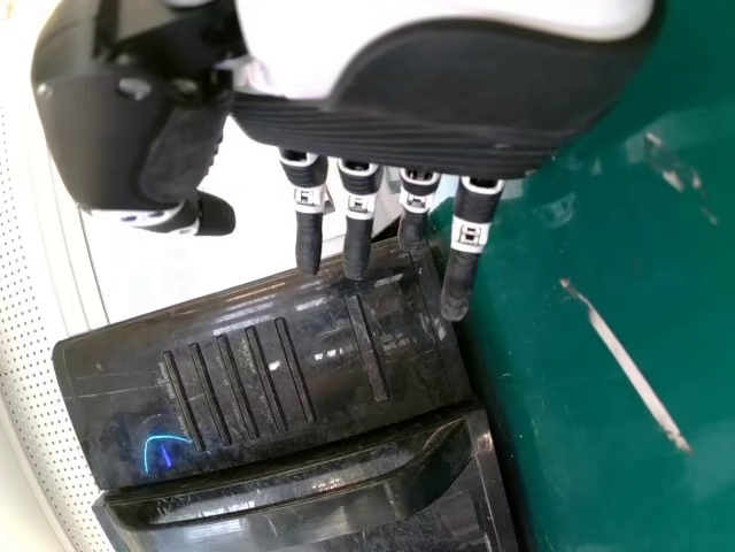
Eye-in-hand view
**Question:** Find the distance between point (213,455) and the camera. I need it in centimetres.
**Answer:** 19.9 cm

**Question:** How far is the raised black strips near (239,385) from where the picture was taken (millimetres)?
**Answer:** 204 mm

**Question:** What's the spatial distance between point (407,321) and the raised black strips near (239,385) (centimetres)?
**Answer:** 9.2 cm

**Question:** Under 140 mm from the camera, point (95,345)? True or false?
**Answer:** False

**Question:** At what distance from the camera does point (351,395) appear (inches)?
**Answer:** 8.3 in

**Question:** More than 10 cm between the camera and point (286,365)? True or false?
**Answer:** True

